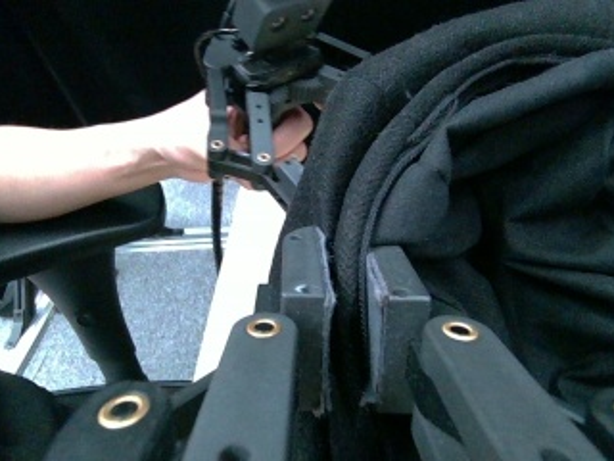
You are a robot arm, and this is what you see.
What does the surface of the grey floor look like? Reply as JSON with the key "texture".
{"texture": "speckled, like carpet"}
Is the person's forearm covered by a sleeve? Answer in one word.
No
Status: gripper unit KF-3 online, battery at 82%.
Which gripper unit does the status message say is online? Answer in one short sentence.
The gripper unit online is KF-3.
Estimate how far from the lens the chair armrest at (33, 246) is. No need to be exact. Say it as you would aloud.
three hundred seventy-nine millimetres
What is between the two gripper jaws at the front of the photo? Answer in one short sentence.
A fold of black fabric is between the two gripper jaws.
